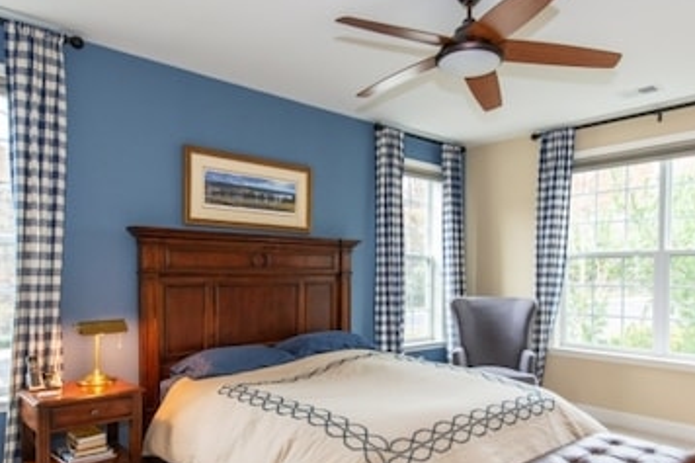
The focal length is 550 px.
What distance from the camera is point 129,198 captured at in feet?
11.5

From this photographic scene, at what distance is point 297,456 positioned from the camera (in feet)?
7.02

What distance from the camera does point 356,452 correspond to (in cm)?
199

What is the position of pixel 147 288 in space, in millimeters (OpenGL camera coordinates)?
(-1204, -358, -3423)

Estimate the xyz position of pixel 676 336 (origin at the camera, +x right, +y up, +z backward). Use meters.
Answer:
(2.57, -0.82, -4.04)

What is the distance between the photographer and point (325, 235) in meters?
4.45

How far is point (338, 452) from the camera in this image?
2.02 m

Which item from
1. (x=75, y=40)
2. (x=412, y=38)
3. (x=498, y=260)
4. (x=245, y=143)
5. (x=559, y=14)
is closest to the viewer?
(x=412, y=38)

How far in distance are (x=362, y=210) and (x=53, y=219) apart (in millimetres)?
2344

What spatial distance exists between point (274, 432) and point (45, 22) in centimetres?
248

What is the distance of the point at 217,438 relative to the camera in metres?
2.59

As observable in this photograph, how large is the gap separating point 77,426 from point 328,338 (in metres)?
1.65

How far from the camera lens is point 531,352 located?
4279 mm

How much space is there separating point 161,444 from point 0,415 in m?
0.82

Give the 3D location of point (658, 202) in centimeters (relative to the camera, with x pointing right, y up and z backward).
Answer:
(248, 23, -422)

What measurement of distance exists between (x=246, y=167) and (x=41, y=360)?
1777 mm

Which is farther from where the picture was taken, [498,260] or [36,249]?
[498,260]

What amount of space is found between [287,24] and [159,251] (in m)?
1.54

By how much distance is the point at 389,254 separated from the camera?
472 centimetres

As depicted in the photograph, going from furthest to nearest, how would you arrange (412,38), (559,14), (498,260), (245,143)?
(498,260) > (245,143) > (559,14) > (412,38)

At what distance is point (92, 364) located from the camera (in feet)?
10.6

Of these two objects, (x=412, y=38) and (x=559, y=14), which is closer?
(x=412, y=38)

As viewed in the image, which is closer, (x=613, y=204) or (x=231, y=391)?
(x=231, y=391)
